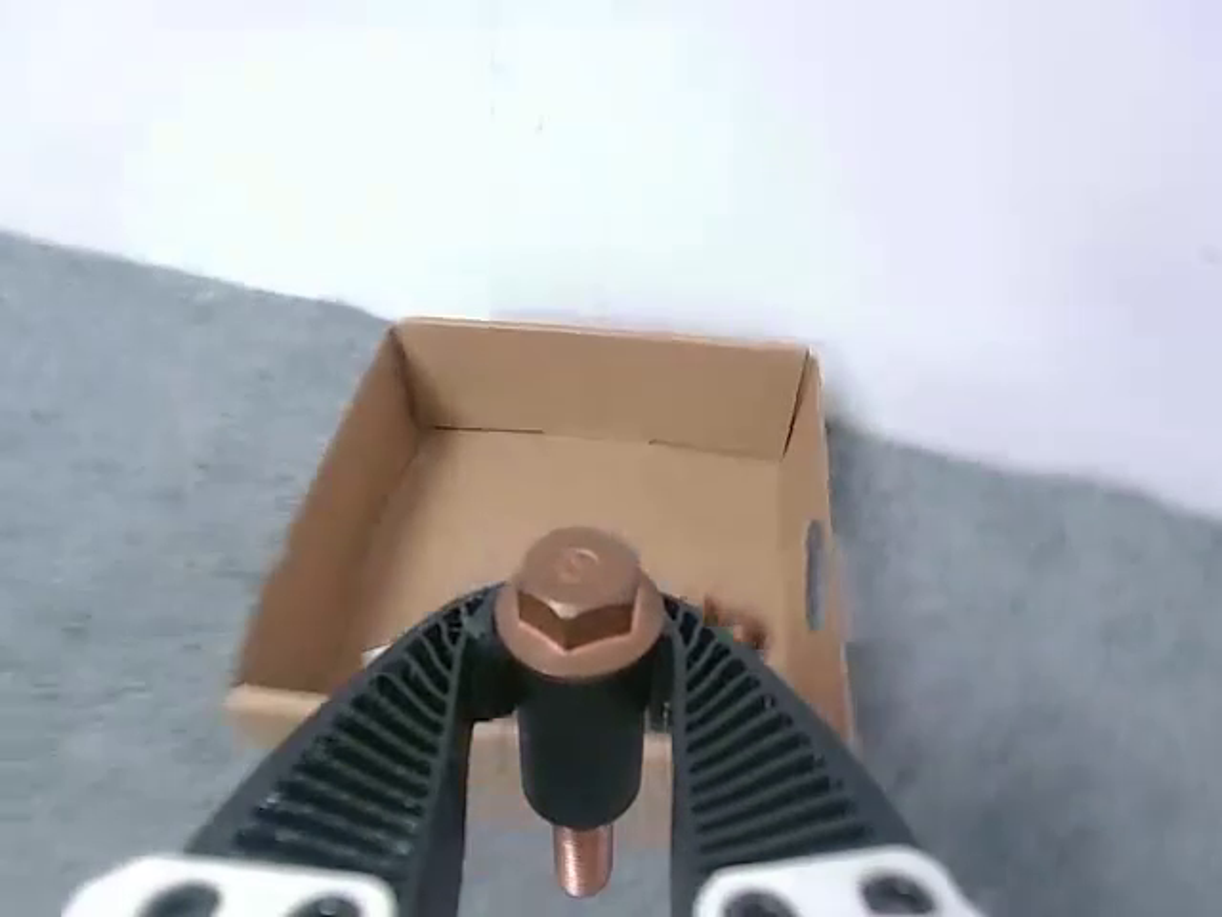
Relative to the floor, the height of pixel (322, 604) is 2.1 cm.
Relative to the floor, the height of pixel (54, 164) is 5.2 cm.
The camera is 31.1 cm above the floor.
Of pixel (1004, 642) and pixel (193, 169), pixel (193, 169) is higher.
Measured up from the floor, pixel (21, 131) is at 7.1 cm.
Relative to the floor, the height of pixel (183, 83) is 11.8 cm.
